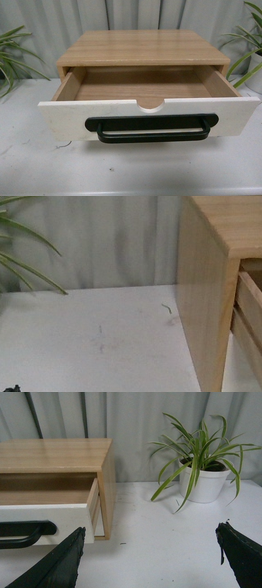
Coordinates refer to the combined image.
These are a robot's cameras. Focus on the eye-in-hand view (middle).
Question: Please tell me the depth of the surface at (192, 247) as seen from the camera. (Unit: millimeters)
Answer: approx. 471 mm

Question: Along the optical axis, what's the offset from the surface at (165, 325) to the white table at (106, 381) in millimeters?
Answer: approx. -111 mm

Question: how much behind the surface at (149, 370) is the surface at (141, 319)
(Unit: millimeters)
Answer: approx. 109 mm

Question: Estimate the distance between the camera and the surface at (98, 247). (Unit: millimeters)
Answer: approx. 640 mm

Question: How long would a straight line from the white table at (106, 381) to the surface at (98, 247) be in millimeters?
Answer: approx. 264 mm

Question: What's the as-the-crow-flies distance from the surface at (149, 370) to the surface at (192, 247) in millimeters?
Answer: approx. 173 mm

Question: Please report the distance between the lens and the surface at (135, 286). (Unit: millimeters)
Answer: approx. 693 mm

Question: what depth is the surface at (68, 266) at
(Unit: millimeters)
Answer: approx. 664 mm

